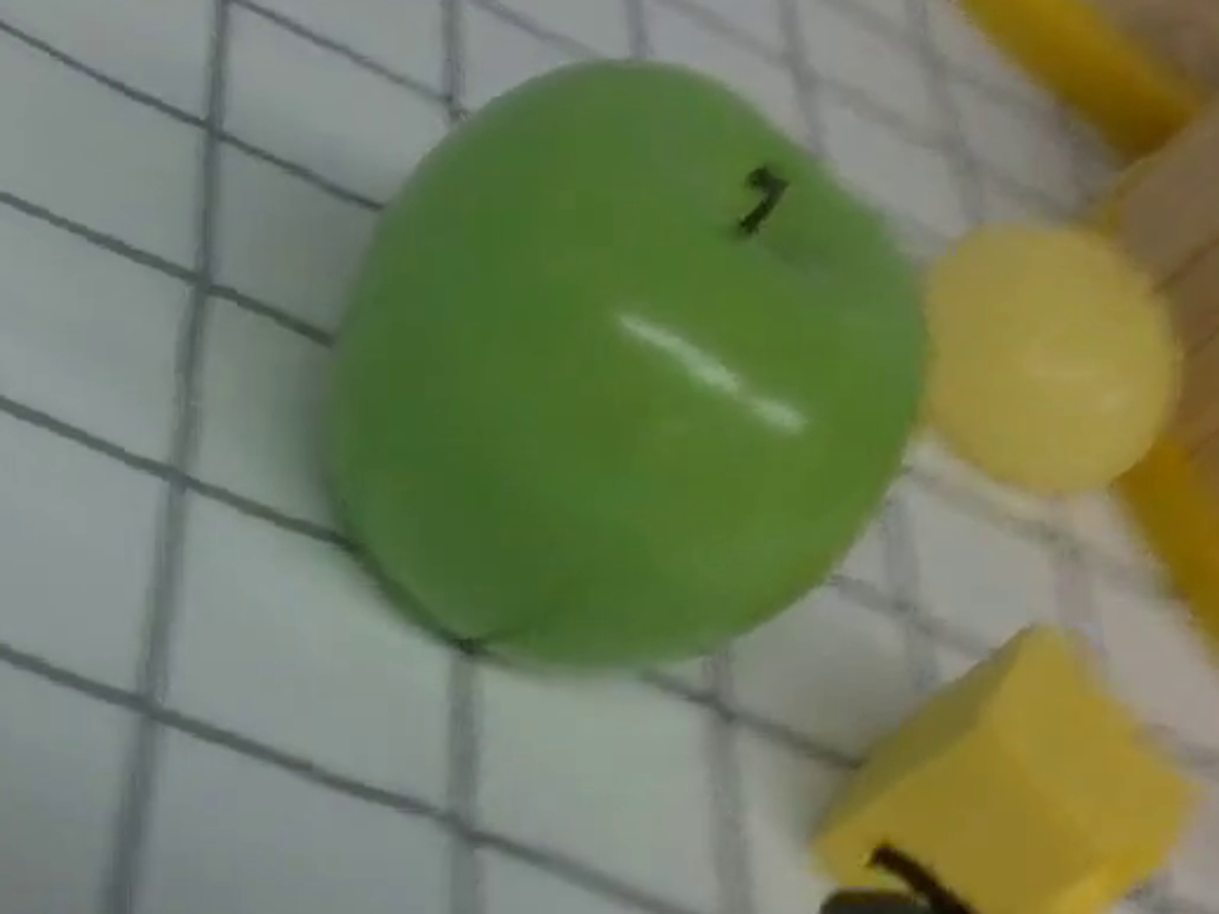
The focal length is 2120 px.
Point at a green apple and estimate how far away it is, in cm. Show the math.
Position in the image: (621, 405)
Edges: (427, 619), (799, 146)
Apparent span = √((799 - 427)² + (619 - 146)²) = 602 px
Actual span ≈ 7.8 cm
Depth = focal length × actual span / apparent span = 2120 × 7.8 / 602 = 27.5 cm
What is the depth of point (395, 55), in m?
0.38
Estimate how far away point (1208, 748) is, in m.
0.40
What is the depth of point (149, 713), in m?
0.25
